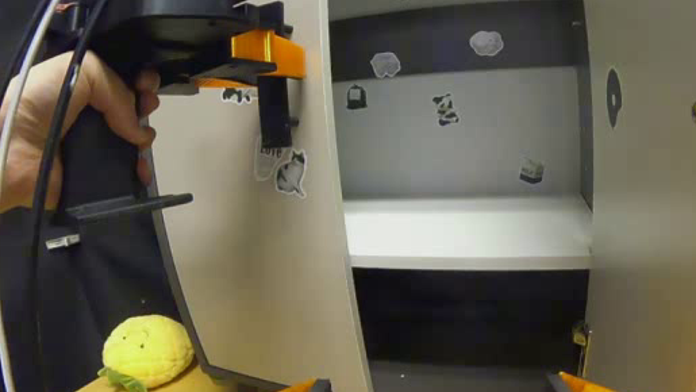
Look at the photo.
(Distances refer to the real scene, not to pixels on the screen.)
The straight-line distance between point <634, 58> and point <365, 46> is 502 millimetres.
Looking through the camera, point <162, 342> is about 698 millimetres away.
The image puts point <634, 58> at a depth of 180 millimetres.
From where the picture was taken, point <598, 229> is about 306 millimetres away.
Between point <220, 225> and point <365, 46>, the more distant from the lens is point <365, 46>.
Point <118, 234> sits 919 millimetres from the camera.
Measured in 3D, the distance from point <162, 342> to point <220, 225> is 416 millimetres.
